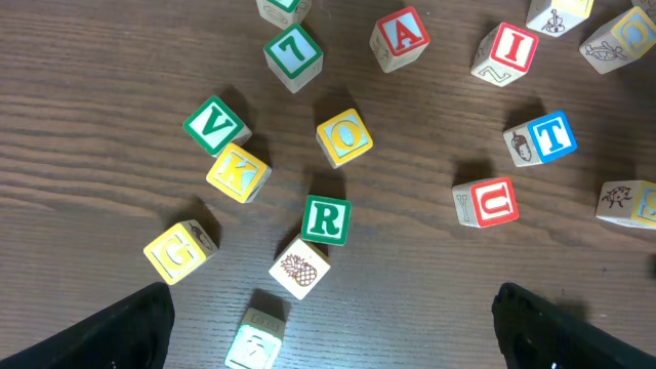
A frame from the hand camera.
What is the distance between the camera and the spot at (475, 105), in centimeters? 26.0 centimeters
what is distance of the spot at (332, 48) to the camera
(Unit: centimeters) 25.5 centimeters
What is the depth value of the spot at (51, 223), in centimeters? 23.7 centimeters
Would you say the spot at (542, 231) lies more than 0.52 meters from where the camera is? Nope
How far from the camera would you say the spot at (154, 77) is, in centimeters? 24.5 centimeters
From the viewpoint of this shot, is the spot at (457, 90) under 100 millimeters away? Nope
